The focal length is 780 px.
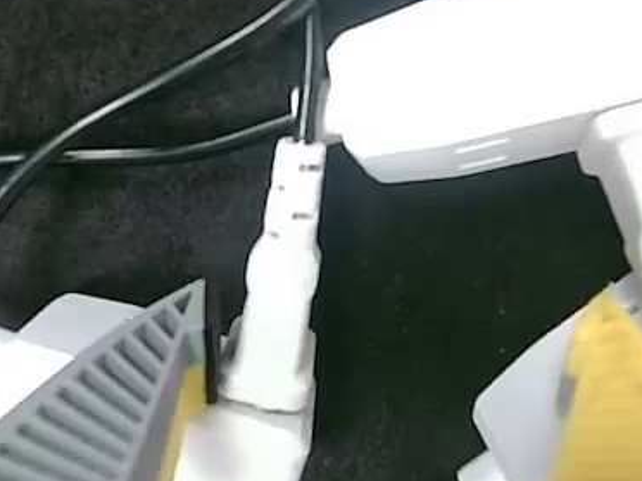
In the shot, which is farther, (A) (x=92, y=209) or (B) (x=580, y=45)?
(A) (x=92, y=209)

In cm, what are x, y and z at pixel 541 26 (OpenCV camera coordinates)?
(2.8, -2.8, 10.3)

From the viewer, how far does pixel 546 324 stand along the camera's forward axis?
0.467ft

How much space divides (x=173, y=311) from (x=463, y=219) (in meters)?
0.054

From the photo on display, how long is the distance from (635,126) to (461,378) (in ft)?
0.188

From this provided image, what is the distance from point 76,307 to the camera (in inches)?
4.88

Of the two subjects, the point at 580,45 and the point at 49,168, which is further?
the point at 49,168

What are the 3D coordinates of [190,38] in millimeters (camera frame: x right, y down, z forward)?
(-22, -34, 129)

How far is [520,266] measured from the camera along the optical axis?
140mm

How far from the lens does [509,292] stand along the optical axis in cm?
14.1

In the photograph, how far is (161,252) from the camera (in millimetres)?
137

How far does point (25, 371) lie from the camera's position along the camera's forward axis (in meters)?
0.115

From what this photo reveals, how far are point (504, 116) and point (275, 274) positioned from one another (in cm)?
3.8

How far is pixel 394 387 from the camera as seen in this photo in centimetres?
14.4

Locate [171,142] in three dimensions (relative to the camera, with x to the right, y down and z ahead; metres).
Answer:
(-0.026, -0.017, 0.133)

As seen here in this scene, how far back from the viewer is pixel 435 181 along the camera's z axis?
0.445 ft

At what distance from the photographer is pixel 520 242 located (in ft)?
0.456

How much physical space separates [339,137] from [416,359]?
0.161 feet

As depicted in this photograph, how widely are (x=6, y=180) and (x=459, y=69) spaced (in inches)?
2.97

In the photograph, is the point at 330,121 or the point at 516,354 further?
the point at 516,354

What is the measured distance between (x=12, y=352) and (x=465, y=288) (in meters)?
0.076
